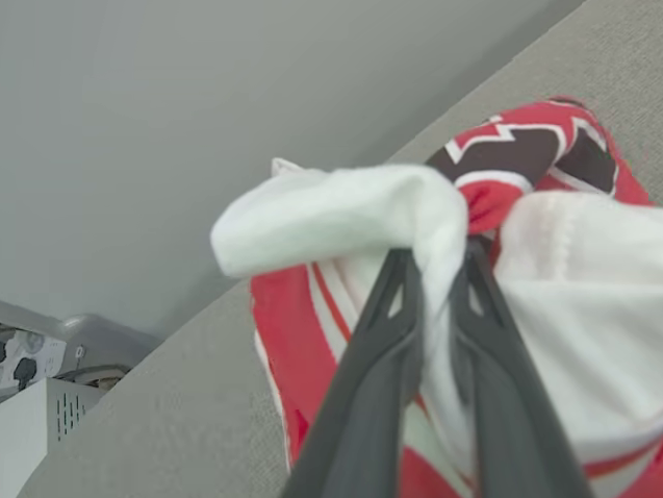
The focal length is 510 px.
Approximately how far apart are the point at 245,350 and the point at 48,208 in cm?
28.5

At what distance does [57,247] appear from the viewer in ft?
1.851

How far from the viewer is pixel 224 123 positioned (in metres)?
0.537

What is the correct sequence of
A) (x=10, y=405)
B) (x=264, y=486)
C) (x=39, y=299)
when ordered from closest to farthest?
1. (x=264, y=486)
2. (x=39, y=299)
3. (x=10, y=405)

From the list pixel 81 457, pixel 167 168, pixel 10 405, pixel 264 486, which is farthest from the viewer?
pixel 10 405

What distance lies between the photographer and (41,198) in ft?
1.690

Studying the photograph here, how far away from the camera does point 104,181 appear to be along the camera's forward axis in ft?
1.739

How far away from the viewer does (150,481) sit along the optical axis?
357 mm

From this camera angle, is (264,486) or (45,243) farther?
(45,243)

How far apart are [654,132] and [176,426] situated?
367mm

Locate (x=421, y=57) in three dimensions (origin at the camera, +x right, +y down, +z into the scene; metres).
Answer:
(0.105, -0.227, 0.581)

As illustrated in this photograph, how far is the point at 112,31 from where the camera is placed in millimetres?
430

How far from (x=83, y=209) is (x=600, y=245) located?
54.4cm

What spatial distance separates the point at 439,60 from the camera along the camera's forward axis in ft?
1.956

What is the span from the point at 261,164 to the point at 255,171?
1.1 centimetres

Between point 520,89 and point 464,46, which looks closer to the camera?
point 520,89

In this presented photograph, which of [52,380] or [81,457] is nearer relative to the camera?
[81,457]

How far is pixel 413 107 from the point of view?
63.3 cm

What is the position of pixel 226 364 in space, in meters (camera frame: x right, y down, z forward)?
(-0.071, 0.078, 0.369)

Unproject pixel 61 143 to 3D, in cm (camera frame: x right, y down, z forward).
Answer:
(-23.7, -9.5, 48.3)

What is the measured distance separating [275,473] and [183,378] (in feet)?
0.364

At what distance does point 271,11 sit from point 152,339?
1.547 ft

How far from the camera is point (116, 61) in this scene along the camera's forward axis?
1.475 feet
